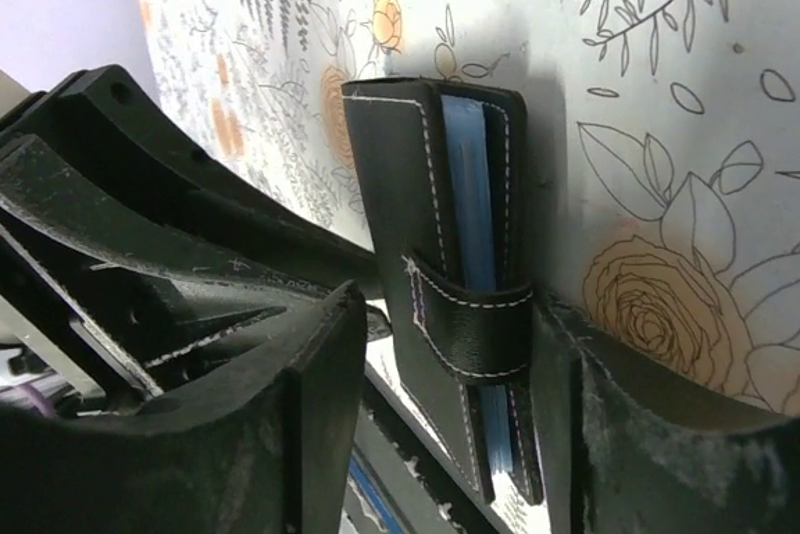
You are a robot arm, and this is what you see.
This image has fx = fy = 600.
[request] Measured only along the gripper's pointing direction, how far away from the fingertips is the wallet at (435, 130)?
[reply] about 17 millimetres
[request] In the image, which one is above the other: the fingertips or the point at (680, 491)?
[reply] the fingertips
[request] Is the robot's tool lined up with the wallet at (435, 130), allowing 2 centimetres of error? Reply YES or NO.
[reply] NO
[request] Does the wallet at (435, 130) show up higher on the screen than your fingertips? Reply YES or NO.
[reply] YES
